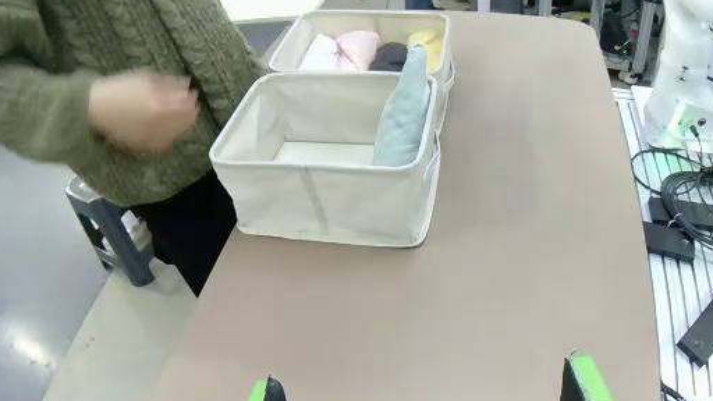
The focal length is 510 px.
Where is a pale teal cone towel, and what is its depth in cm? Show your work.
Position in the image: (403, 110)
Endpoints: (386, 102), (427, 112)
Apparent size = sqrt((427 - 386)^2 + (112 - 102)^2) = 42 px
True size ≈ 5.5 cm
Depth = focal length * true size / apparent size = 510 * 5.5 / 42 = 66.8 cm
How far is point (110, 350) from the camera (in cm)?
163.4
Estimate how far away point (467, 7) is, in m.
3.157
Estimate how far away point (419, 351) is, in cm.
57.6
